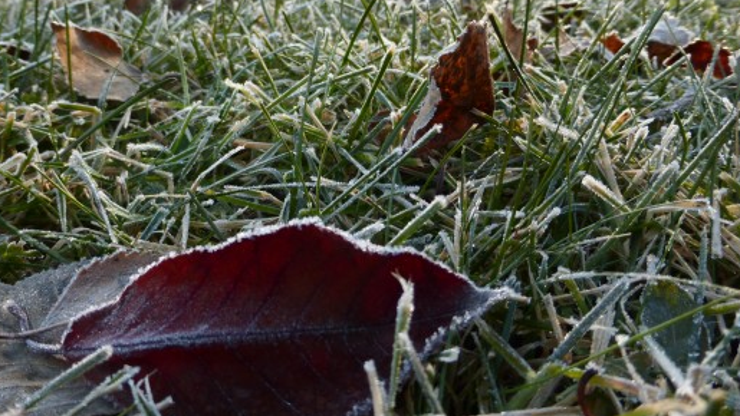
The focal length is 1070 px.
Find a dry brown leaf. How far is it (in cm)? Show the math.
Position in the image: (456, 92)
Edge pixels: (427, 151), (484, 26)
Span in pixels = √((484 − 427)² + (151 − 26)²) = 137 px
True span ≈ 4.0 cm
Distance from the camera = focal length × true span / span in pixels = 1070 × 4.0 / 137 = 31.2 cm
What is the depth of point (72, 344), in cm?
25.1
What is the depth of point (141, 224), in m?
0.311
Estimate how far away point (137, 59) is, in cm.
40.7
